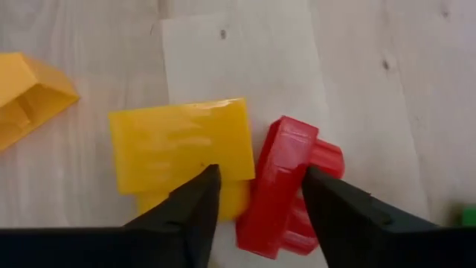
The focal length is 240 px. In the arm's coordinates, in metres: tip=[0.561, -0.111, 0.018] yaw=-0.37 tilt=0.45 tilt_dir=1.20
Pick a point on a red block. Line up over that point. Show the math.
Red block: at (278, 190)
Going straight down, the gripper lands at: (260, 175)
Error right in the picture ≈ 0.006 m
Error up in the picture ≈ -0.005 m
Picture right, in the arm's axes = (cos(yaw), sin(yaw)) = (cos(-0.37), sin(-0.37)) = (0.932, -0.362)
Picture up, in the arm's axes = (-sin(yaw), cos(yaw)) = (0.362, 0.932)
Move = error right × picture right + error up × picture up = 0.006 × (0.932, -0.362) + (-0.005) × (0.362, 0.932) = (0.004, -0.007) m
Target = tip + move = (0.561, -0.111) + (0.004, -0.007) = (0.565, -0.118) m
Distance to move = √(0.004² + (-0.007)²) = 0.008 m
Lined up before the move (within 0.02 m)? 0.008 < 0.02, so yes
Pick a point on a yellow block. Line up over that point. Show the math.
Yellow block: at (181, 145)
Going straight down, the gripper lands at: (260, 175)
Error right in the picture ≈ -0.032 m
Error up in the picture ≈ 0.012 m
Picture right, in the arm's axes = (cos(yaw), sin(yaw)) = (cos(-0.37), sin(-0.37)) = (0.932, -0.362)
Picture up, in the arm's axes = (-sin(yaw), cos(yaw)) = (0.362, 0.932)
Move = error right × picture right + error up × picture up = -0.032 × (0.932, -0.362) + 0.012 × (0.362, 0.932) = (-0.025, 0.023) m
Target = tip + move = (0.561, -0.111) + (-0.025, 0.023) = (0.536, -0.088) m
Distance to move = √((-0.025)² + 0.023²) = 0.034 m
Lined up before the move (within 0.02 m)? 0.034 ≥ 0.02, so no
